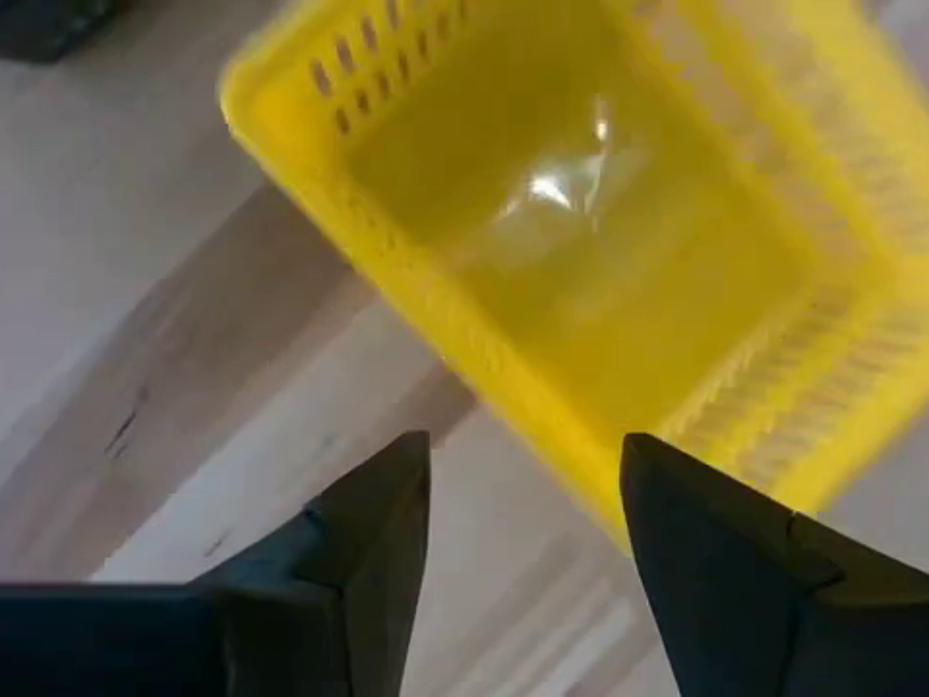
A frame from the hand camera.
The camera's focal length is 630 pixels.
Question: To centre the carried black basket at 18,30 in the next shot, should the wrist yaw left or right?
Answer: Left.

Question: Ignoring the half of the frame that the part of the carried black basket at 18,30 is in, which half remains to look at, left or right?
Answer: Right.

